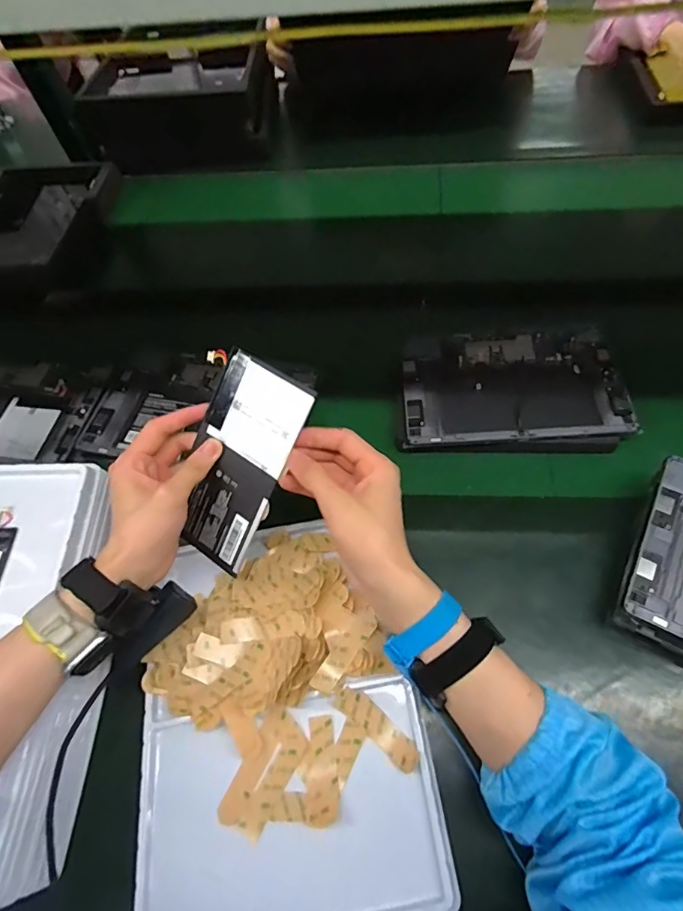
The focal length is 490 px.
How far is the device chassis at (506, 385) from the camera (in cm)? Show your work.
Endpoints: (401, 397), (631, 398)
True size ≈ 27.6 cm
Apparent size = sqrt((631 - 401)^2 + (398 - 397)^2) = 230 px
Depth = focal length * true size / apparent size = 490 * 27.6 / 230 = 58.8 cm
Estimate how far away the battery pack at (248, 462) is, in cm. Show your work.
Endpoints: (278, 370), (195, 548)
True size ≈ 16.5 cm
Apparent size = sqrt((278 - 195)^2 + (548 - 370)^2) = 196 px
Depth = focal length * true size / apparent size = 490 * 16.5 / 196 = 41.2 cm
